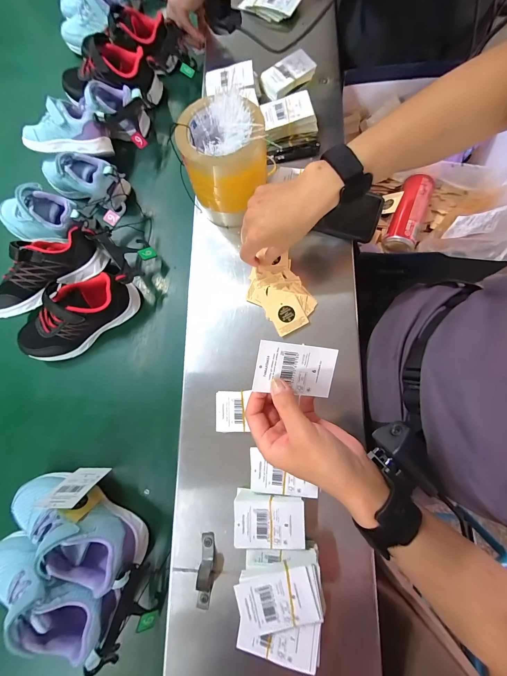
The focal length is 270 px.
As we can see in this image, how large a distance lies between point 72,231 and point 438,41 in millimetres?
760

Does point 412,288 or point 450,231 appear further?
point 450,231

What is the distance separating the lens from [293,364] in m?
0.252

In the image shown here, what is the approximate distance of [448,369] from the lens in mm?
271

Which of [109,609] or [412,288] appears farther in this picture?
[412,288]

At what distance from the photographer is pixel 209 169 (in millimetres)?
313

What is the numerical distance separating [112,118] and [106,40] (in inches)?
6.15

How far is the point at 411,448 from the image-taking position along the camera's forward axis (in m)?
0.249

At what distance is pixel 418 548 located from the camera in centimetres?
21.5

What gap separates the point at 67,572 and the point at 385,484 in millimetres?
359

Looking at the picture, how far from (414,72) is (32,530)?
0.907 metres

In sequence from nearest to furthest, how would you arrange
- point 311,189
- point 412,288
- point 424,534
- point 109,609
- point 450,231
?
point 424,534 < point 311,189 < point 109,609 < point 412,288 < point 450,231

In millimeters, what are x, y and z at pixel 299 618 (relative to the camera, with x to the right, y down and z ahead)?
(47, 283, 274)

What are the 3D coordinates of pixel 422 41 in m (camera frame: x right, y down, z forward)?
(0.328, -0.577, 0.527)

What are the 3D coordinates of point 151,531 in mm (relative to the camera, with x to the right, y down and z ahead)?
(-138, 261, 365)

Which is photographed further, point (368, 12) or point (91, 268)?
point (368, 12)

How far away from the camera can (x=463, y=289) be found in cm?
36.3

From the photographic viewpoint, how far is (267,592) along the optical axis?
280 millimetres

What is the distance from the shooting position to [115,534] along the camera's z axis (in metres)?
0.325

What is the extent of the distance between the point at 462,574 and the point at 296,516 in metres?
0.150

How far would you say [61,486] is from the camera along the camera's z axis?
34.3 cm

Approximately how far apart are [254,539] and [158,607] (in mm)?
160

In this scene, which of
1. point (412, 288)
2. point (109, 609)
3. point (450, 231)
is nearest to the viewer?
point (109, 609)
